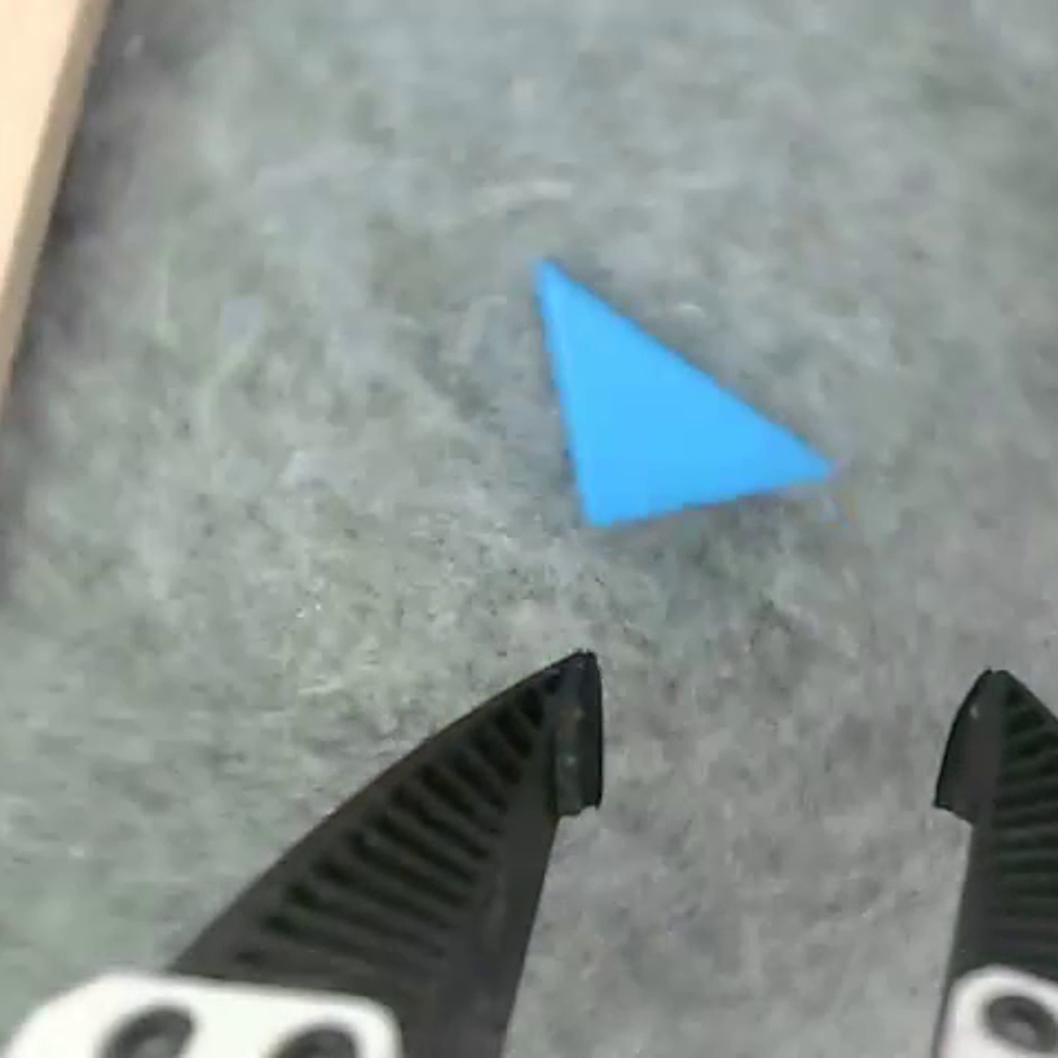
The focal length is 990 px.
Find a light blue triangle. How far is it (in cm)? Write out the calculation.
Location: (649, 422)
Opposite edges: (583, 507), (686, 362)
Size in pixels = √((686 − 583)² + (507 − 362)²) = 178 px
Actual size ≈ 2.3 cm
Depth = focal length × actual size ÷ size in pixels = 990 × 2.3 ÷ 178 = 12.8 cm
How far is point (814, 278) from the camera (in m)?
0.137
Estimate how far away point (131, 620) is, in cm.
12.9
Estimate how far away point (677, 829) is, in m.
0.158
